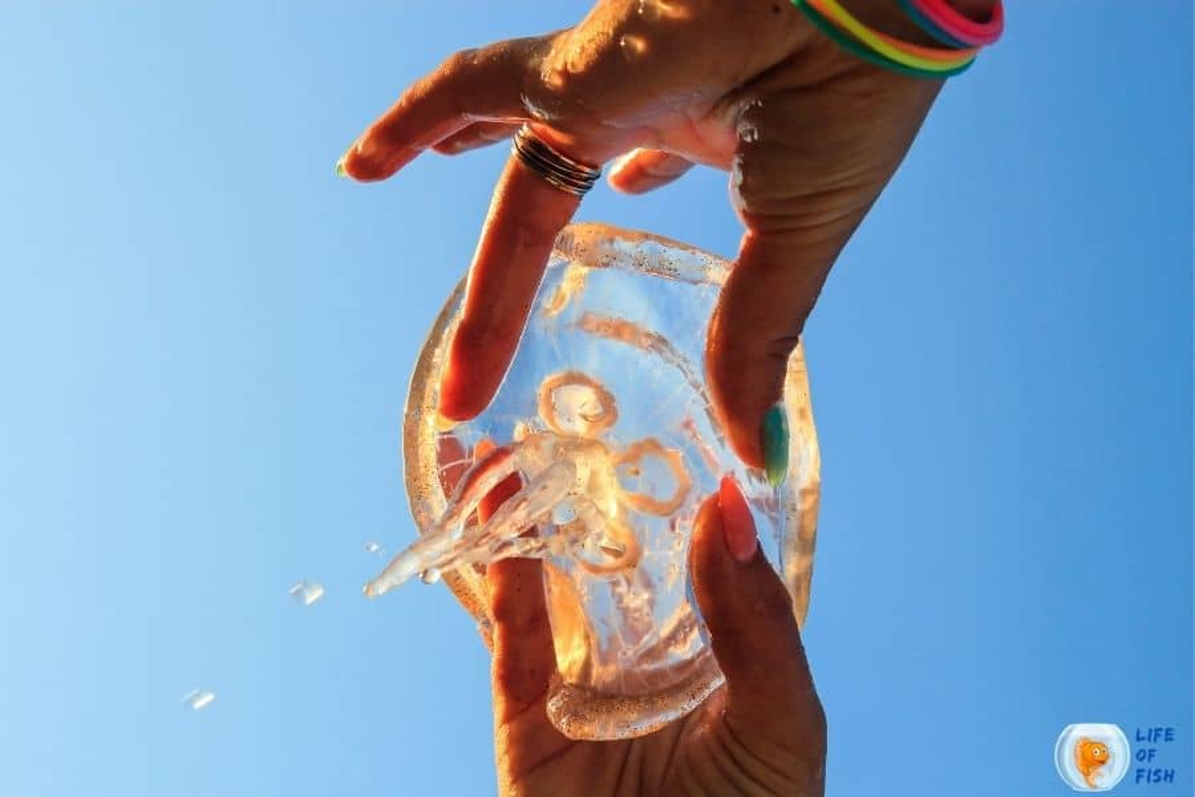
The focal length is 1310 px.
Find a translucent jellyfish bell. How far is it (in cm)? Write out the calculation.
Pixel: (602, 476)
Edge pixels: (594, 225), (610, 735)
Apparent size = sqrt((610 - 594)^2 + (735 - 225)^2) = 510 px
Physical size ≈ 13.4 cm
Depth = focal length * physical size / apparent size = 1310 * 13.4 / 510 = 34.4 cm
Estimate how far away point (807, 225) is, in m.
0.268
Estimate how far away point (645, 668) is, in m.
0.328
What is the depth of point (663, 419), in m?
0.343
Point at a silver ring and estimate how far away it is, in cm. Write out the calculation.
Pixel: (554, 164)
Edge pixels: (515, 140), (591, 187)
Apparent size = sqrt((591 - 515)^2 + (187 - 140)^2) = 89 px
Physical size ≈ 2.1 cm
Depth = focal length * physical size / apparent size = 1310 * 2.1 / 89 = 30.9 cm
